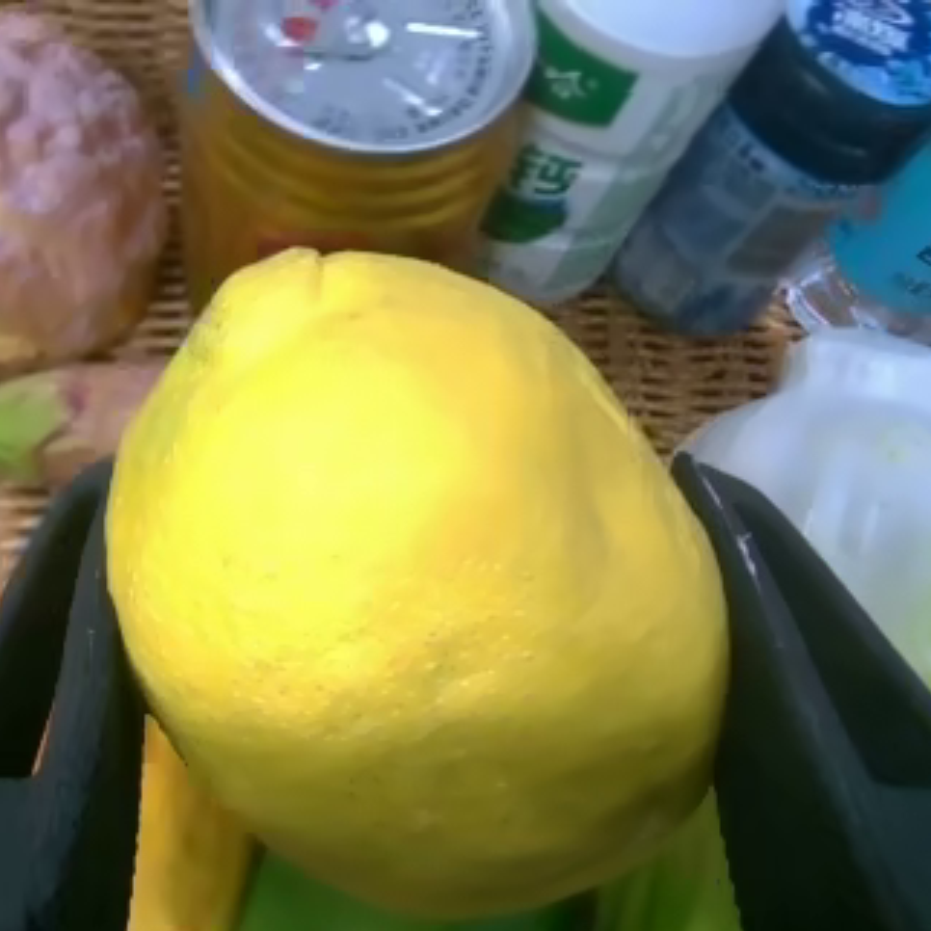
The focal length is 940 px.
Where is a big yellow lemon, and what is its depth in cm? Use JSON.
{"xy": [409, 579], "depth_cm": 8.3}
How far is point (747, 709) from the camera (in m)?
0.103
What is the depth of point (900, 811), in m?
0.083
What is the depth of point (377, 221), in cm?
17.0
